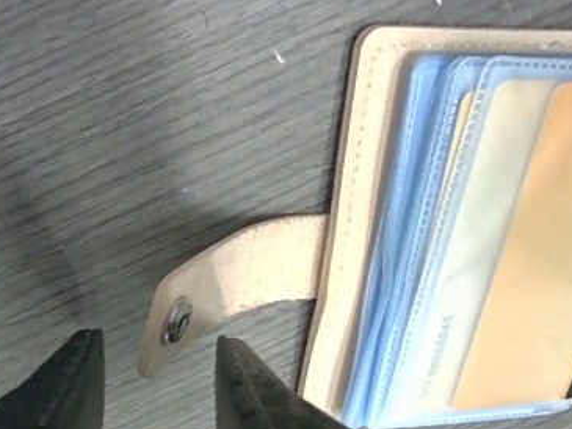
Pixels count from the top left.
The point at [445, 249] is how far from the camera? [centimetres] 16.2 centimetres, roughly.
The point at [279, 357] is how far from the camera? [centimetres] 17.1 centimetres, roughly.
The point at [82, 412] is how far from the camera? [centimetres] 10.0 centimetres, roughly.
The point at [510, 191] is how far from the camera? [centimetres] 16.2 centimetres, roughly.
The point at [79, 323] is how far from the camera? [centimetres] 14.8 centimetres, roughly.
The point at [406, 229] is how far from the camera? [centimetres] 15.8 centimetres, roughly.
